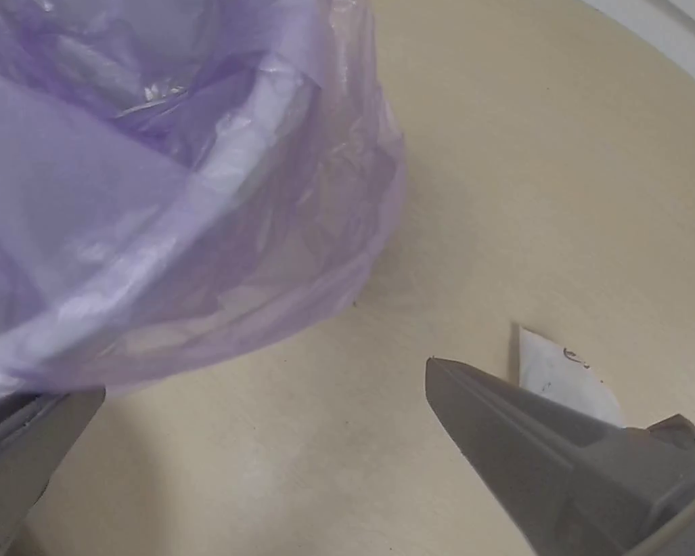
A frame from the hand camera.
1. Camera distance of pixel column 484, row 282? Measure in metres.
Approximately 0.316m
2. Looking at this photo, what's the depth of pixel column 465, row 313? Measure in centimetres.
Approximately 31.0cm
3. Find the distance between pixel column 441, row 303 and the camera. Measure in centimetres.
Approximately 31.1cm
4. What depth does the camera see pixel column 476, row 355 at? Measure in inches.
Approximately 11.9in
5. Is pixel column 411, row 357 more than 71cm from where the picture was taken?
No
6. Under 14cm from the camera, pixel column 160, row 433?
No
